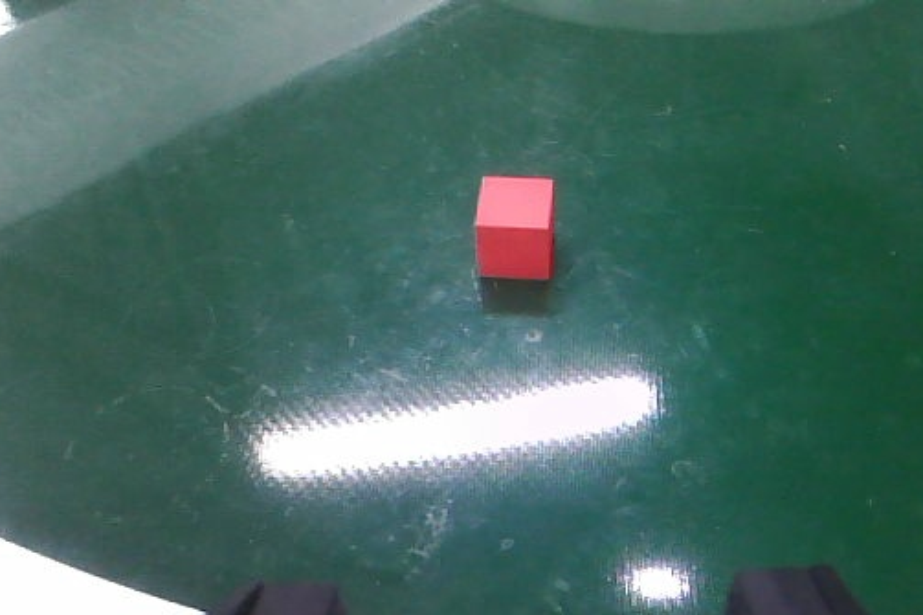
(1) I need the width of the red cube. (in centimetres)
Solution: Approximately 3.7 centimetres.
